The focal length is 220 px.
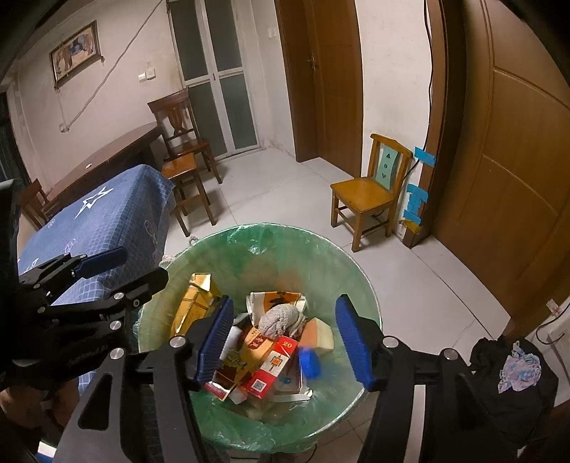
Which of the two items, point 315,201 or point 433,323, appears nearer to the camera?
point 433,323

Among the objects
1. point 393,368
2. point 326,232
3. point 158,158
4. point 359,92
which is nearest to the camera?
point 393,368

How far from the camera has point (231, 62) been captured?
5.785 feet

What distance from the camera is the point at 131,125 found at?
162.2 cm

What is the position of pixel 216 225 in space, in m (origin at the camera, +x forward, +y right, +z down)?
(1.593, -0.517, -0.110)

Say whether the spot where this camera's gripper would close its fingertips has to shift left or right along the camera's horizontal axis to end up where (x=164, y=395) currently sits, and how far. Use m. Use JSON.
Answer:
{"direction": "left", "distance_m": 0.039}

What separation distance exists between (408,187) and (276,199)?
1.024 metres

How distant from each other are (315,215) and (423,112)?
3.253 ft

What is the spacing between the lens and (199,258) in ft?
0.834

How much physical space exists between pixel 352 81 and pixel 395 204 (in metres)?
0.955

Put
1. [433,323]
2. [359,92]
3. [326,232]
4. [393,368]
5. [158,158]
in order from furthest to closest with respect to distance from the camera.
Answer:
[158,158], [326,232], [359,92], [433,323], [393,368]

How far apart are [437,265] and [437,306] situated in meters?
0.279

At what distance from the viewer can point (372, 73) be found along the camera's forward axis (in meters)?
0.851

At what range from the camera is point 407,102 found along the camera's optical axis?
774mm

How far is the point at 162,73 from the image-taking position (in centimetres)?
146.7

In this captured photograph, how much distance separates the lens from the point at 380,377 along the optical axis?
60 millimetres

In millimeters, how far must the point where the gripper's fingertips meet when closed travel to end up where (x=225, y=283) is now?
160

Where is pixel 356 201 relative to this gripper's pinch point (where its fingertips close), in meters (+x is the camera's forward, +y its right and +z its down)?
(0.949, 0.369, -0.241)

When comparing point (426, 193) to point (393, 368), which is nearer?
point (393, 368)

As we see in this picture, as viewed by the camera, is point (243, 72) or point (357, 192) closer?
point (357, 192)

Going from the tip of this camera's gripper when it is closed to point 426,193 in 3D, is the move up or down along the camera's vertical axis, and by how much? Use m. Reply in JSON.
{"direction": "up", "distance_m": 0.272}

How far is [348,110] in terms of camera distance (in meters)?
1.422

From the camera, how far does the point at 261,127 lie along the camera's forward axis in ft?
7.902

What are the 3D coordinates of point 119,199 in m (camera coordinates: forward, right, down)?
(0.405, -0.395, -0.097)

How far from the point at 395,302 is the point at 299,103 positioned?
5.974 feet

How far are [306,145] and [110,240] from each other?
82.80 inches

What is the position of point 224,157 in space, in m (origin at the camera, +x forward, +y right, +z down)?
(2.494, -0.745, -1.030)
